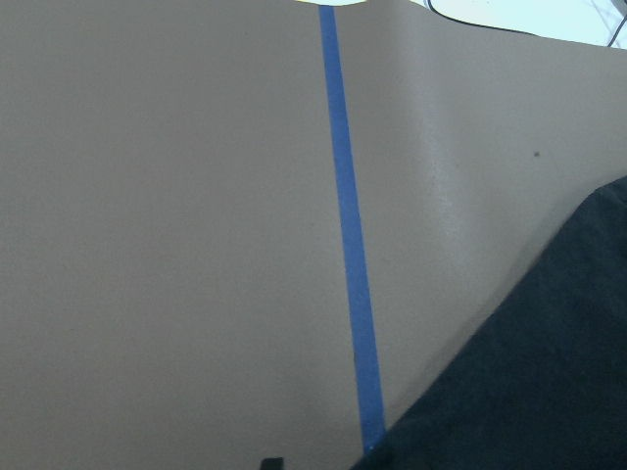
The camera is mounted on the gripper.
### I want to know how far the spot at (335, 210) is from the camera. Answer in m. Format: JSON
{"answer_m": 0.223}

### Less than 0.18 m between the lens and the spot at (152, 89)? Format: JSON
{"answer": false}

### Identify whichever of the spot at (333, 347) and the spot at (541, 257) lies farther from the camera. Format: JSON
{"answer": "spot at (541, 257)"}

### how far away is the spot at (97, 75) from the camera in this shot
Answer in m. Format: JSON
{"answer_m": 0.238}

### Depth ordering question: the spot at (602, 119) in front of the spot at (293, 338) relative to the camera? Format: JSON
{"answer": false}

